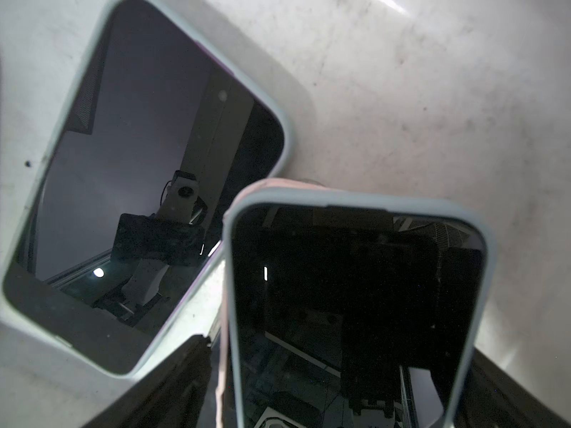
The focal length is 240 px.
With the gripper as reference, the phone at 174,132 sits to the left.
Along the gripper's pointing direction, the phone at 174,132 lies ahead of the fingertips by 0.031 m.
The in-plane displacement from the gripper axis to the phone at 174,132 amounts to 0.057 m to the left and 0.071 m up.
